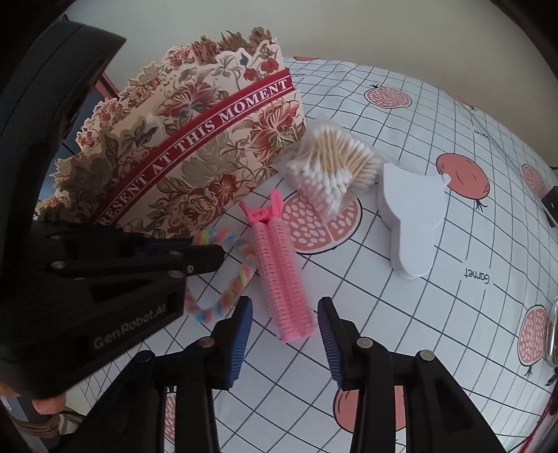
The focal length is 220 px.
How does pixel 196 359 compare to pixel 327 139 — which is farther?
pixel 327 139

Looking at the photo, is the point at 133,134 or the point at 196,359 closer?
the point at 196,359

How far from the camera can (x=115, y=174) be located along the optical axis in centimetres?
9.6

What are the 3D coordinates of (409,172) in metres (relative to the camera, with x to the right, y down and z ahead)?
(0.096, -0.055, 0.136)

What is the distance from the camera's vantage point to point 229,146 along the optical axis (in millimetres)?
136

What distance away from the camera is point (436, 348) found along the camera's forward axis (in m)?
0.109

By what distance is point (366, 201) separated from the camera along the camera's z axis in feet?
0.530

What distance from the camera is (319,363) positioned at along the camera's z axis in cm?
12.5

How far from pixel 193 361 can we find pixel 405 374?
0.257 feet

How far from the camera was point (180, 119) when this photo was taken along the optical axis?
0.102 meters

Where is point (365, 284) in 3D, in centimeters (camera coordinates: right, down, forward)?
(5.7, 2.7, 13.9)

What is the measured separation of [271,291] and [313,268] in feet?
0.134

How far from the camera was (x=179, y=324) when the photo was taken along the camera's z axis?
155 mm

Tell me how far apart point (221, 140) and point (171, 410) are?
0.222 metres

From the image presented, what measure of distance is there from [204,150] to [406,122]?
21.8 centimetres

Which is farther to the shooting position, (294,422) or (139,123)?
(294,422)

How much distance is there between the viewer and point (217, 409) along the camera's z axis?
0.123 m

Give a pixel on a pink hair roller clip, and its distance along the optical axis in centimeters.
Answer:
(282, 278), 12.8 centimeters
